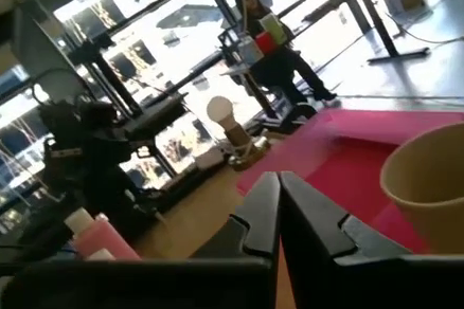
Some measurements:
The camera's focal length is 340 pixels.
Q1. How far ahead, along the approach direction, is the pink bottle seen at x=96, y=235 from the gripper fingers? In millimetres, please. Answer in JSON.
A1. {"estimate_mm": 262}

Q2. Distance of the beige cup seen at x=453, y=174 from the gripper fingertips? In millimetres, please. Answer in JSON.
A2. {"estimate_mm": 196}

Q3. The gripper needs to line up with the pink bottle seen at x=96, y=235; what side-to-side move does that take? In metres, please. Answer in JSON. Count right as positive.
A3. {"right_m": -0.208}

